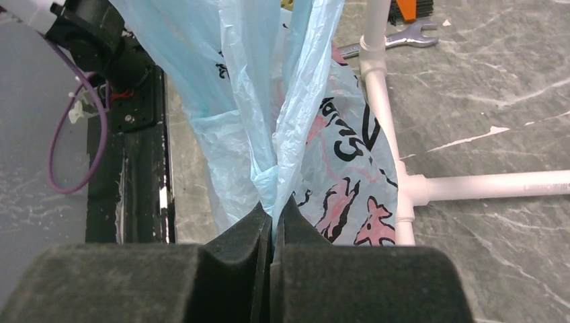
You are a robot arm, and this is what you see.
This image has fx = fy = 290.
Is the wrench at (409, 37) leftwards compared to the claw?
No

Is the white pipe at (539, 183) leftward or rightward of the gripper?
Right

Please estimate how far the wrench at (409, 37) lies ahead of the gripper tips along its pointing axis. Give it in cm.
32.1 centimetres

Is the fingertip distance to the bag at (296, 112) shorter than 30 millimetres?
No

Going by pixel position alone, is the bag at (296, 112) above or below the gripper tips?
Above

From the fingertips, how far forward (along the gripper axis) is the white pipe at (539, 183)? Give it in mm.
94 millimetres

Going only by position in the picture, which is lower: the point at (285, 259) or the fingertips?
The point at (285, 259)

